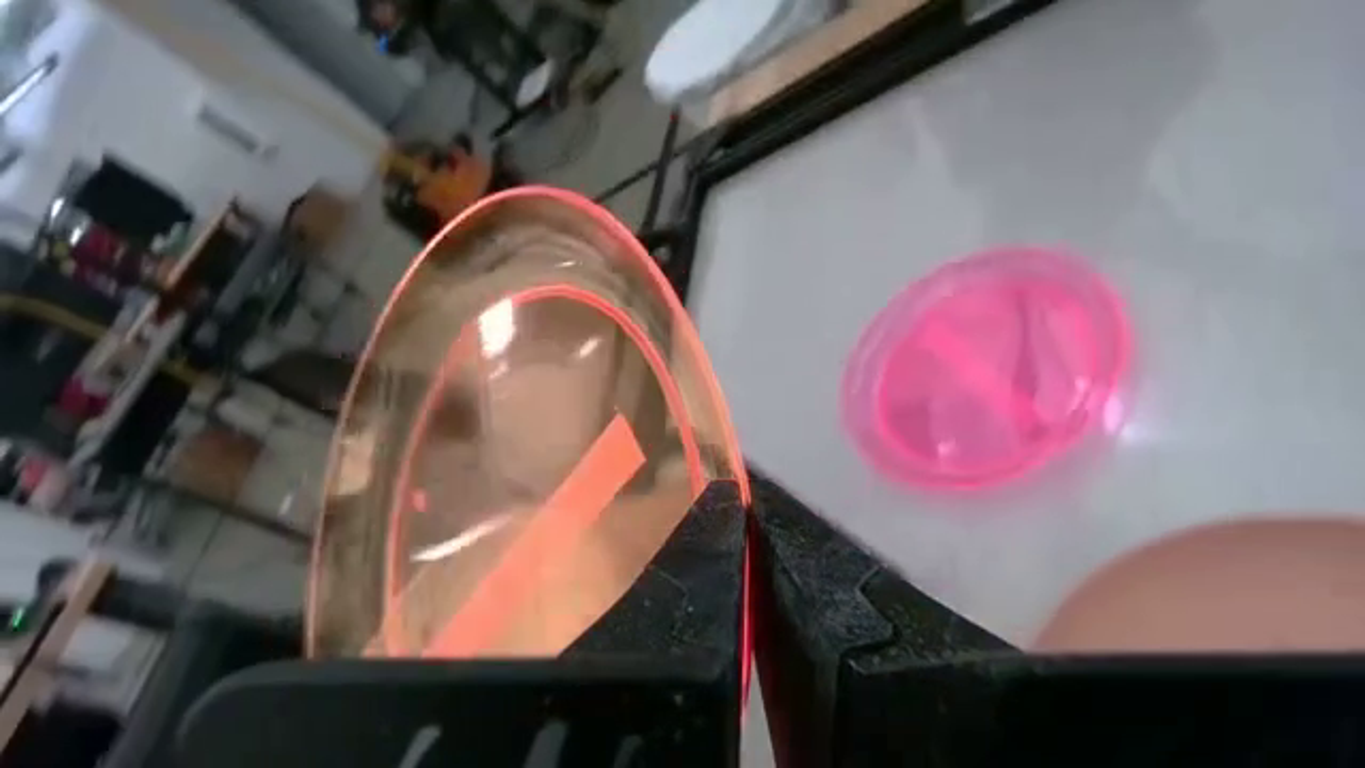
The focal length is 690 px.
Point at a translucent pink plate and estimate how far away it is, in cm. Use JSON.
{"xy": [988, 361], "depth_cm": 39.4}
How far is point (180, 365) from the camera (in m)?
2.67
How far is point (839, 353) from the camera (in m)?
0.48
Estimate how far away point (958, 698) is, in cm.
4.1
